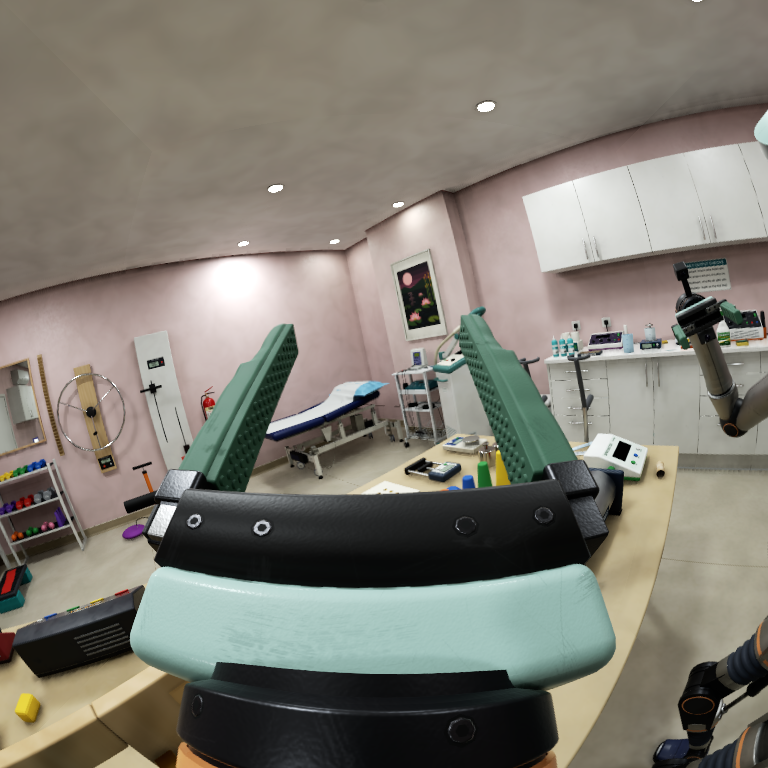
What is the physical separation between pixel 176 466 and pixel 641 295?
487.0 cm

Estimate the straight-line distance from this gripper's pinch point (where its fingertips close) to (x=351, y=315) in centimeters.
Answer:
497.3

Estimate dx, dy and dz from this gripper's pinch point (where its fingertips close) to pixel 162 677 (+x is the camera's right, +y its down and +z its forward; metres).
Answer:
(-0.188, 0.278, 0.007)

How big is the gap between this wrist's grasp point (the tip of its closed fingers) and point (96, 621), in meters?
0.90

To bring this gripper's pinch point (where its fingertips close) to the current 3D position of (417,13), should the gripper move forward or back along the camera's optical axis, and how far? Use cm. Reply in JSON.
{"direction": "forward", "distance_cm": 70.3}

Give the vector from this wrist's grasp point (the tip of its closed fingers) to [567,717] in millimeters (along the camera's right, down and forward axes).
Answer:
(273, 516, 113)

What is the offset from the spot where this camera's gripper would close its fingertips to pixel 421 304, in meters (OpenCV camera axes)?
(0.433, -0.885, 3.682)

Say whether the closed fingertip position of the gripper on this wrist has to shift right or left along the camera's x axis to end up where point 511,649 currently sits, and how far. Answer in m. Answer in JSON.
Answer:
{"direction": "right", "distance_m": 0.021}

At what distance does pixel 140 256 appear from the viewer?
2800 mm

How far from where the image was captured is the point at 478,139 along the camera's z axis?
7.141 feet

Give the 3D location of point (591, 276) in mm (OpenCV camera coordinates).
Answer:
(1834, -950, 2553)

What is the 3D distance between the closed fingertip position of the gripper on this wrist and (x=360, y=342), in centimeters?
499.4

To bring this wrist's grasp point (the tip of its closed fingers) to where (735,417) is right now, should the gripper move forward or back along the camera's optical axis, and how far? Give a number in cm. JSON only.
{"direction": "forward", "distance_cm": 28.1}

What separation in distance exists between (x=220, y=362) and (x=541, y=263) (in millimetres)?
3559

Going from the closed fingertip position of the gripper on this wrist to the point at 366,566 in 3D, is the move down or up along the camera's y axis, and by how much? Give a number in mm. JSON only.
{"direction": "down", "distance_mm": 55}

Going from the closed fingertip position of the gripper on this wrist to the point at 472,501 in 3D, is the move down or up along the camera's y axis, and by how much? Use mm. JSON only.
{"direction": "down", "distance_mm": 47}

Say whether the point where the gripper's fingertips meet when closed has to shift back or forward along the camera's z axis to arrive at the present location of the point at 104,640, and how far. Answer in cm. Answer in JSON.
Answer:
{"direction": "forward", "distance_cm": 27.8}

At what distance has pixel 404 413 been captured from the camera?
3857 millimetres

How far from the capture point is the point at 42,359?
233.6 centimetres

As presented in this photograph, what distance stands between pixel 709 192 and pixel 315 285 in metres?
4.61
